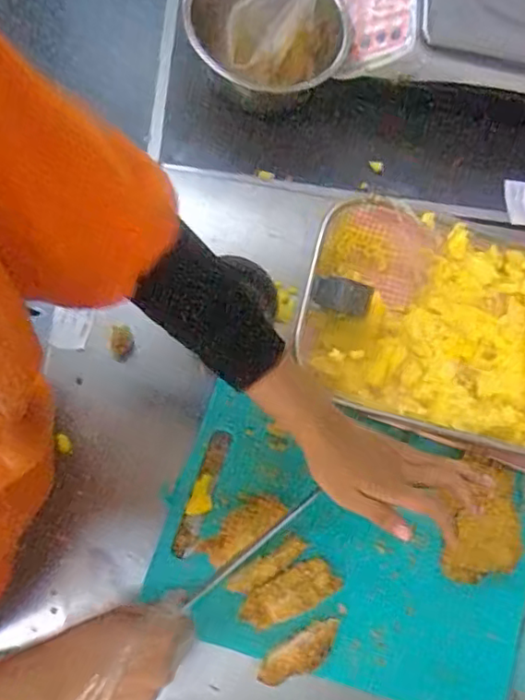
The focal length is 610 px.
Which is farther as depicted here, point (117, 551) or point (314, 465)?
point (117, 551)

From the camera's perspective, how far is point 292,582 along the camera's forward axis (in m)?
0.524

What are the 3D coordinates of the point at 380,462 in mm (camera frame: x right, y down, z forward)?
(95, 91, 477)

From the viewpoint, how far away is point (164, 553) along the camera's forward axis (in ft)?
1.790

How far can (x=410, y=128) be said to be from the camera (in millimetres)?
736

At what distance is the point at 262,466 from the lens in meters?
0.576

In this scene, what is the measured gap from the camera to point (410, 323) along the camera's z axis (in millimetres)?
597

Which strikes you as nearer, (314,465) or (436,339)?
(314,465)

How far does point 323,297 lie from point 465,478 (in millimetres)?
216

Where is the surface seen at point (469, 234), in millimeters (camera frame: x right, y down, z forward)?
(204, -111, 607)

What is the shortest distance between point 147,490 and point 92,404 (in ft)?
0.318

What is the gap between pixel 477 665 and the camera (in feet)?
1.705

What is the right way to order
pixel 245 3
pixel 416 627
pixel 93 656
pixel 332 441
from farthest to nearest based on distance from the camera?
pixel 245 3 > pixel 416 627 > pixel 332 441 > pixel 93 656

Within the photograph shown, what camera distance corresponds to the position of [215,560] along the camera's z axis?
53.4 centimetres

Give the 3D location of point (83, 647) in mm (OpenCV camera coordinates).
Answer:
(-120, 201, 395)

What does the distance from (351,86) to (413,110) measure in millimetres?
76

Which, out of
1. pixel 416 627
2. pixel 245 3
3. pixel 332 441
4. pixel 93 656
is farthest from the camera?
pixel 245 3

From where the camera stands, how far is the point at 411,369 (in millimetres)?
579

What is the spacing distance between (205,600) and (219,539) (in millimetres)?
54

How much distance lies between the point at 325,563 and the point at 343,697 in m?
0.122

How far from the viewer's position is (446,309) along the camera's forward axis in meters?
0.593

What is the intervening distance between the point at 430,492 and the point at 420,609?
0.151 meters

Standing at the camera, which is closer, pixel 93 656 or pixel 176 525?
pixel 93 656
